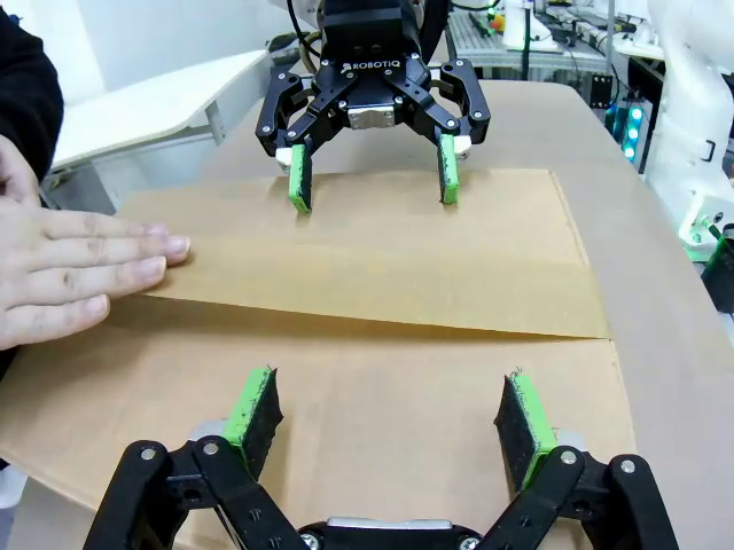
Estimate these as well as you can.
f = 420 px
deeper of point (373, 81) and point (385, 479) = point (373, 81)
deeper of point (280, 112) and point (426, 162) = point (426, 162)
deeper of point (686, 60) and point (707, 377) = point (686, 60)
